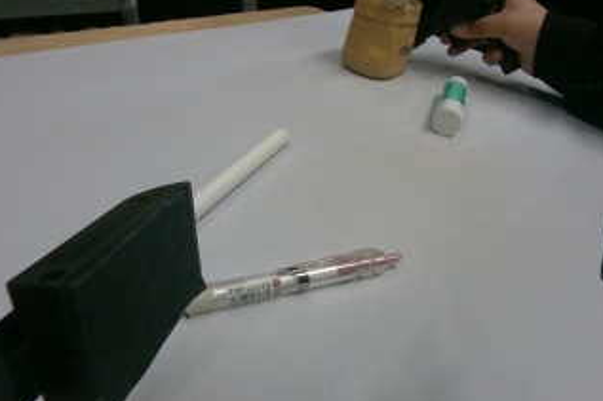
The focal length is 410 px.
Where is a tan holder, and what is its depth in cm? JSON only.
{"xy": [377, 52], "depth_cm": 43.5}
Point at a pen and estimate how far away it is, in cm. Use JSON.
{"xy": [360, 263], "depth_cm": 21.4}
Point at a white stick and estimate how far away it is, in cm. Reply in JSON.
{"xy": [212, 194], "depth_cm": 23.2}
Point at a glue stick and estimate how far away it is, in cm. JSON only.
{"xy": [449, 111], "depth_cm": 35.6}
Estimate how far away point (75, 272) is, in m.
0.056
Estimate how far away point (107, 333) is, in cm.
6.1
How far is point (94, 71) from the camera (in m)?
0.350
